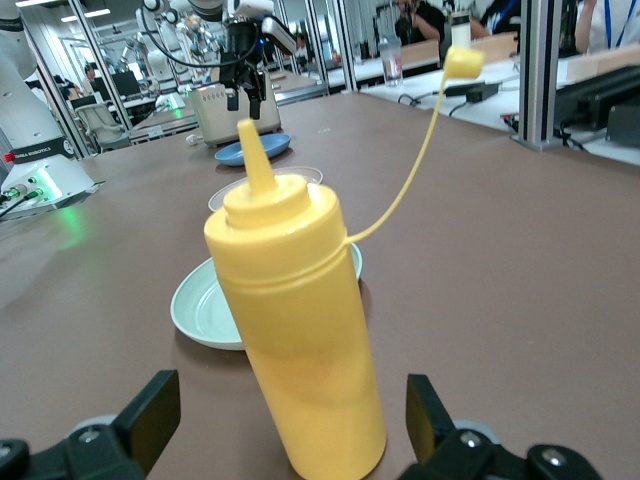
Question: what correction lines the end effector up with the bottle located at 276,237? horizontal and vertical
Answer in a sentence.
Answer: Go 0.01 m left and 0.06 m up.

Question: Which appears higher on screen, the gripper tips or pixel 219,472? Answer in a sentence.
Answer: In the shot, the gripper tips appear higher than pixel 219,472.

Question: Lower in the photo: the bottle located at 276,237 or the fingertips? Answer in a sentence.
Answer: In the photo, the fingertips appear lower than the bottle located at 276,237.

